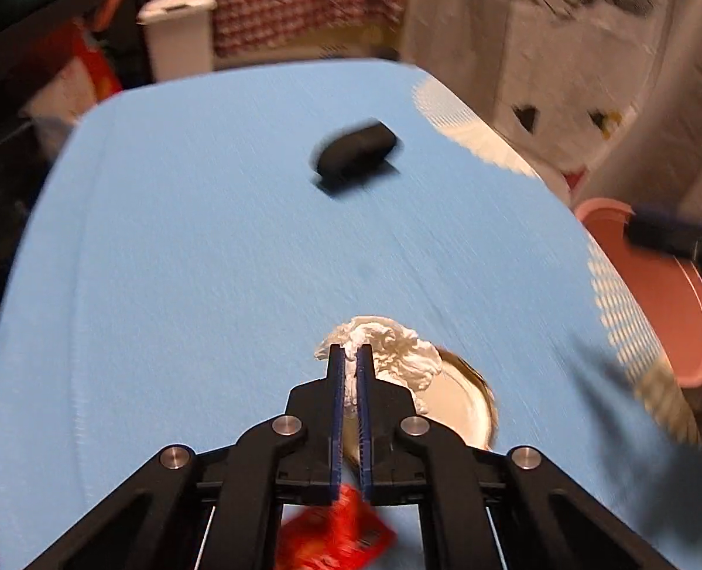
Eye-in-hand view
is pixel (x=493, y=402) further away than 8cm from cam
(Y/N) Y
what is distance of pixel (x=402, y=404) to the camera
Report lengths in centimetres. approx. 9.0cm
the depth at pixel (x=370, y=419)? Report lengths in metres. approx. 0.083m
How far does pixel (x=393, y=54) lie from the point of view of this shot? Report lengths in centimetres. approx. 111.8cm
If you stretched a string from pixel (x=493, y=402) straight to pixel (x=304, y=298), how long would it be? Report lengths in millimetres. approx. 119mm
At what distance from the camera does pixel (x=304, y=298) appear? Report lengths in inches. approx. 8.0in
